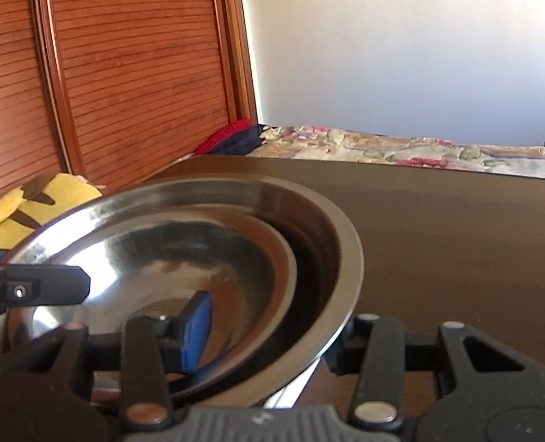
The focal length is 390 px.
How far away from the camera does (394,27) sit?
184.0 cm

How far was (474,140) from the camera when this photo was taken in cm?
189.1

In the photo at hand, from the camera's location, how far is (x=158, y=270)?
0.19 metres

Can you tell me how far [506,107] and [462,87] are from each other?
0.868ft

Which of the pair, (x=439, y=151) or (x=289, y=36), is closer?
(x=439, y=151)

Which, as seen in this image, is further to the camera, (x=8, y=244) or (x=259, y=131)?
(x=259, y=131)

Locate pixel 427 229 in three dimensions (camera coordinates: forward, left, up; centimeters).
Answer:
(31.2, -13.1, -0.7)

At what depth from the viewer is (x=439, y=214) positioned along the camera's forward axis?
33.0 centimetres

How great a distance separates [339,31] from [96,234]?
2.15 meters

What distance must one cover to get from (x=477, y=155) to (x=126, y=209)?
127.7 cm

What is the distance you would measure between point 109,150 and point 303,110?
1.56 metres

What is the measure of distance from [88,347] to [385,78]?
2186mm

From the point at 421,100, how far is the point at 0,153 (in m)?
1.96

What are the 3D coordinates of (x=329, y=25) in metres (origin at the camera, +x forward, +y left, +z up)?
(2.003, -0.331, 1.106)

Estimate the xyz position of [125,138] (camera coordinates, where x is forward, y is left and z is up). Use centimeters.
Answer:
(103.0, 41.4, 23.1)

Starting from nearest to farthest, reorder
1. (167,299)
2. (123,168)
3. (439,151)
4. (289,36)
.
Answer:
(167,299)
(123,168)
(439,151)
(289,36)

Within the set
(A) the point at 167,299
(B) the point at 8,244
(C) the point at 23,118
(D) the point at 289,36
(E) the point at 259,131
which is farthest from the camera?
(D) the point at 289,36

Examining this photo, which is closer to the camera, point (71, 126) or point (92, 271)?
point (92, 271)

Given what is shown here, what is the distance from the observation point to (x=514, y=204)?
324 millimetres

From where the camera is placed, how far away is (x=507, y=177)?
37.5 centimetres

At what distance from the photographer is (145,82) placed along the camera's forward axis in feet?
3.45

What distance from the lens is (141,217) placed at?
0.645 feet

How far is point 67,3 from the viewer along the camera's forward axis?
0.76 metres
